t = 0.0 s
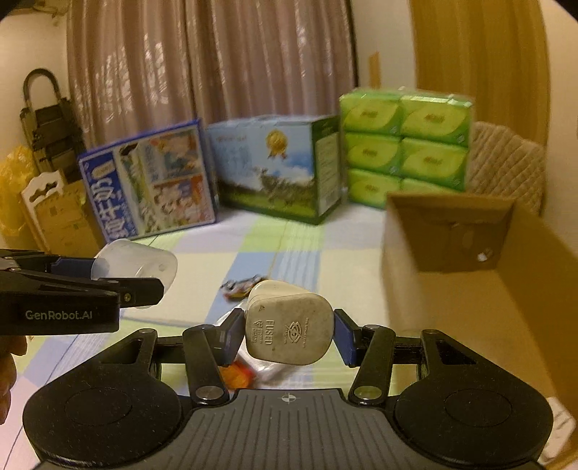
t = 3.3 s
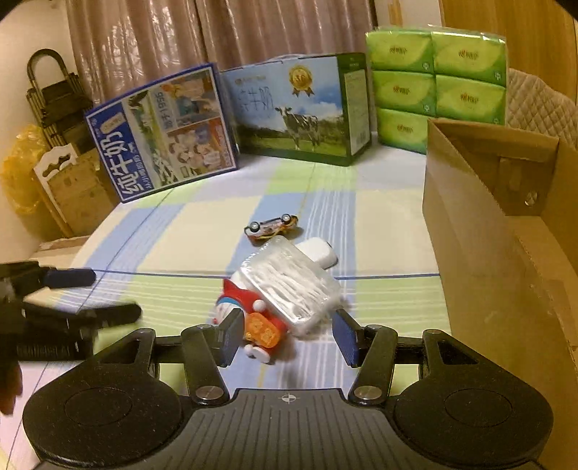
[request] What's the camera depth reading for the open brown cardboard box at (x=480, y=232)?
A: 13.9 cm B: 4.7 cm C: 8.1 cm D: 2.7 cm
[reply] A
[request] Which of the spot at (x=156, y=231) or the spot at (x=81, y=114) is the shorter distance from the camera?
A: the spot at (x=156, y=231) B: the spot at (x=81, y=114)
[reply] A
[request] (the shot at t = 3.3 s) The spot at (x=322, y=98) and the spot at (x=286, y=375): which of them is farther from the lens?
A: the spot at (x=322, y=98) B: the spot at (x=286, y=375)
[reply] A
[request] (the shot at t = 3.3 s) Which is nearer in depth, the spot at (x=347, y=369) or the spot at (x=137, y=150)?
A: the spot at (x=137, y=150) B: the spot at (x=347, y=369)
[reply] B
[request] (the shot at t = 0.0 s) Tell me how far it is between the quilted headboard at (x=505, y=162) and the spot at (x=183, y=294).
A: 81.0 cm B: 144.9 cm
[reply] A
